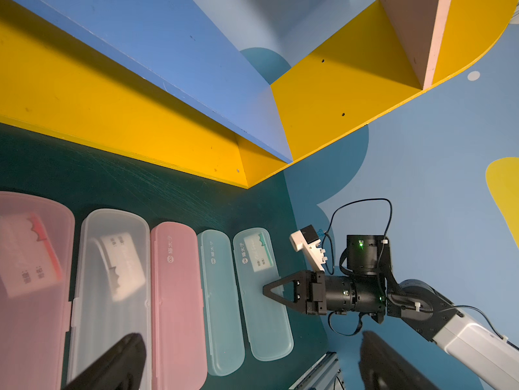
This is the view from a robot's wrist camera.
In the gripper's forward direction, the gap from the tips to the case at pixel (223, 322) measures 179 millimetres.
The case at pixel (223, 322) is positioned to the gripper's left.
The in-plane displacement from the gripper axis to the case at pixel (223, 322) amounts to 48 millimetres left and 223 millimetres down.
